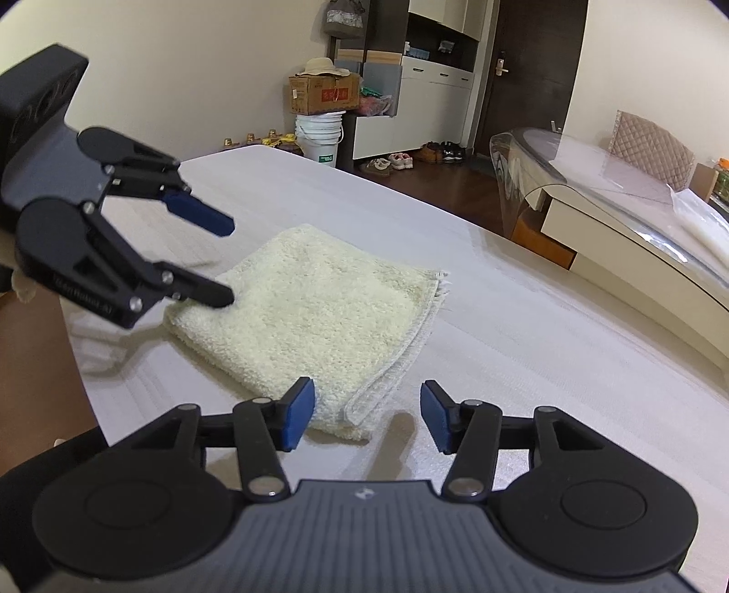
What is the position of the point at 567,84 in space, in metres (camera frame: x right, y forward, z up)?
(1.788, 2.115, 1.986)

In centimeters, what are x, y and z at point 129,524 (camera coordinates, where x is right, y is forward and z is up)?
(-4.1, 3.8, -3.7)

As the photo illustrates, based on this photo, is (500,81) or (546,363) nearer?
(546,363)

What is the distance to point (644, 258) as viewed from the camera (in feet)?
0.79

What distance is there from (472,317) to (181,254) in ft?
0.81

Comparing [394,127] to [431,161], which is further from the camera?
[431,161]

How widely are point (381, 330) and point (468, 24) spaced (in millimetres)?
3244

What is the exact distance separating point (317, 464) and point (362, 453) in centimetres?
2.2

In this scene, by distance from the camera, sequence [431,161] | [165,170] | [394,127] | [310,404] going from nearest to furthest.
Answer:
[310,404] → [165,170] → [394,127] → [431,161]

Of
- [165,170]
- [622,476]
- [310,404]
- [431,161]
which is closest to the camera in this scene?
[622,476]

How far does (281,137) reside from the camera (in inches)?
69.78

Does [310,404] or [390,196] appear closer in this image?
[310,404]

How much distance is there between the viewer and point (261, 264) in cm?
23.1

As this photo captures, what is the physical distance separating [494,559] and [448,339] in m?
0.18

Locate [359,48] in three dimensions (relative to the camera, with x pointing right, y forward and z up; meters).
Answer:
(-0.050, 1.938, 1.894)

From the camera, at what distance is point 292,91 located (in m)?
1.71

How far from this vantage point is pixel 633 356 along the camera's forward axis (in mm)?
223

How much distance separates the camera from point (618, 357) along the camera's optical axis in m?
0.22

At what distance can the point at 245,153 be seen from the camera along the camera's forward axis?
49.9 centimetres

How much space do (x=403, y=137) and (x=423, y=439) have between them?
2.64 metres

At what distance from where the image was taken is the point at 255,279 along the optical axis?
0.716 feet

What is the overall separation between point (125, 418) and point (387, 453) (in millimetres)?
143

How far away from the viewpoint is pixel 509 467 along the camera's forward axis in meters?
0.15
